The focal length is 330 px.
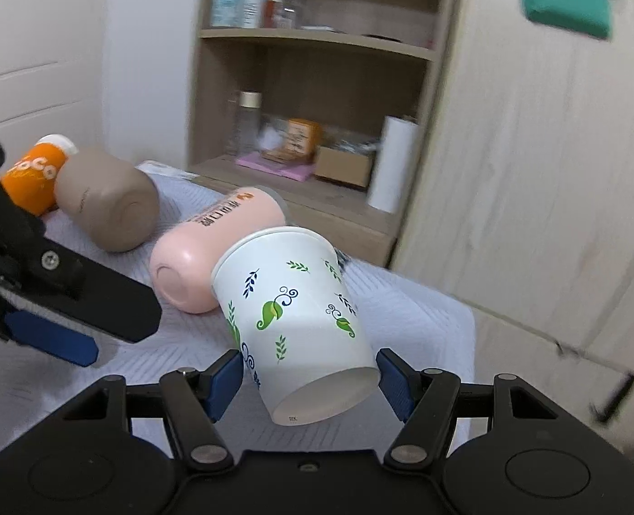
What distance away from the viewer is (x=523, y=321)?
1.599 feet

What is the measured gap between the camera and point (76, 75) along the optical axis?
98.9 centimetres

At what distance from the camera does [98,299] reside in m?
0.083

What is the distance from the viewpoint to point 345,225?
59.6cm

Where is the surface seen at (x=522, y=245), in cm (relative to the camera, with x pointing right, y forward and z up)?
(30.9, 44.3, 2.2)

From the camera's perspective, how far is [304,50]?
0.754 metres

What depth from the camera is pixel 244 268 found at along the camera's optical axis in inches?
5.73

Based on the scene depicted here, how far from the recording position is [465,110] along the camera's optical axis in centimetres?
40.2

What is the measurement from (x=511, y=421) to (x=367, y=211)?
1.942 feet

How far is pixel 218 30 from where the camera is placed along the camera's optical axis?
548 millimetres

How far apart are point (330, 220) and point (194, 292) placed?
42.3 cm

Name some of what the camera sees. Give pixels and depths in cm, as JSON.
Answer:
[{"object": "white paper cup", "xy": [294, 316], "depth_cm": 12.8}, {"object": "wardrobe", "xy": [539, 170], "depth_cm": 38.8}, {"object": "white roll", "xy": [392, 166], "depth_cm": 60.8}, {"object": "wooden shelf", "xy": [312, 102], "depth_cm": 81.9}, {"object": "orange bottle", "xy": [37, 173], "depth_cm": 26.4}]

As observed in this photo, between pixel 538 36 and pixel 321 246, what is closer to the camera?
pixel 321 246

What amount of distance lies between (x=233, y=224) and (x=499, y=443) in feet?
0.673

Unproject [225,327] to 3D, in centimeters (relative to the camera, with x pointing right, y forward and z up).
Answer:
(-6.1, 21.8, -4.7)

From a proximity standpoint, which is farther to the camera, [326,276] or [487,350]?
[487,350]

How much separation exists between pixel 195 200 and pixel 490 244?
41.2 cm

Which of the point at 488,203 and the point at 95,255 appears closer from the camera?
the point at 95,255
